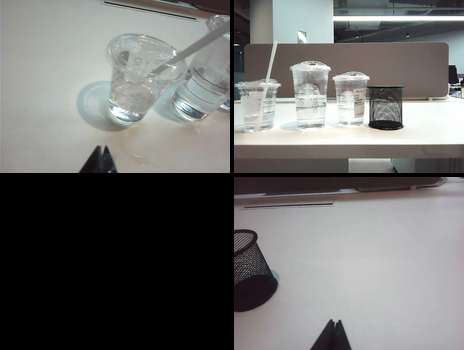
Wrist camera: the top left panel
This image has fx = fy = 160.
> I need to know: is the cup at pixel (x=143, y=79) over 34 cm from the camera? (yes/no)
no
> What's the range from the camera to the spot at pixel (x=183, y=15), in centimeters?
67.5 cm
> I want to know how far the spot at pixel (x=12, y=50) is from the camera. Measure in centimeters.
30.9 cm
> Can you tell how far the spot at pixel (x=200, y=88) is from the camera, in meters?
0.233 m
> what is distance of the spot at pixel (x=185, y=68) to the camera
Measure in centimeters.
18.8 cm
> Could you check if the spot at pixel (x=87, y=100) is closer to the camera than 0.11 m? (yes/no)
no
